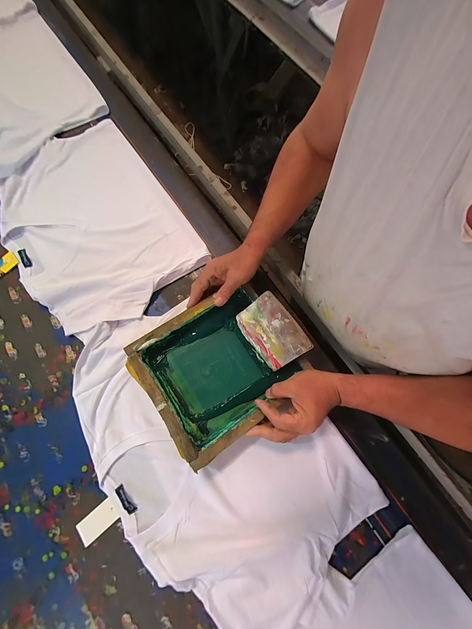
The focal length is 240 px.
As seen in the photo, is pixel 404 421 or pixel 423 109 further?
pixel 404 421

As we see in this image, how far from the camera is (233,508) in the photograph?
0.413m

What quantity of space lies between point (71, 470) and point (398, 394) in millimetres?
577

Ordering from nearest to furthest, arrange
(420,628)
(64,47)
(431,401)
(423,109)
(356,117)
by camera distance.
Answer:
(423,109) < (356,117) < (431,401) < (420,628) < (64,47)

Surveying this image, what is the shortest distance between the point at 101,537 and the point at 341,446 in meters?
0.453

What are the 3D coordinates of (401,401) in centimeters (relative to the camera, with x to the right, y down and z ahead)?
(24.2, 12.7, 34.9)

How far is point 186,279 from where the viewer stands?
0.528 m

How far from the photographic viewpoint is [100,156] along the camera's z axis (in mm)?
589

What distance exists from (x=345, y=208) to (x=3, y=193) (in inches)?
30.25

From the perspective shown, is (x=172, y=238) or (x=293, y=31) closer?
(x=172, y=238)

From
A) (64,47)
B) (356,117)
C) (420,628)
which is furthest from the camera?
(64,47)

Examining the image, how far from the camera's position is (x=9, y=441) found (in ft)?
1.456

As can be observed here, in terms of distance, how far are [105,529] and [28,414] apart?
0.257m

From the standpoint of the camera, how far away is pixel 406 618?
37.8cm

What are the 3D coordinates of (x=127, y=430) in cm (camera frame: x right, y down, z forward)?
(-20.5, 21.9, 44.4)

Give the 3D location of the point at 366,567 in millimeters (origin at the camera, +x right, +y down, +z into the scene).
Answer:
(216, 420, 398)

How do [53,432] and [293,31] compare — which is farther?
[293,31]

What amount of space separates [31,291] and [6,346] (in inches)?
4.95

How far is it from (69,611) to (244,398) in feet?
1.442

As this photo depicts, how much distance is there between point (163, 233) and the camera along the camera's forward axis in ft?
1.801

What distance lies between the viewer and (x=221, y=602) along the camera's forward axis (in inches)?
14.93

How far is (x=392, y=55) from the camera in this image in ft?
0.639

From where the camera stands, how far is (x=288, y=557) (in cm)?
38.4
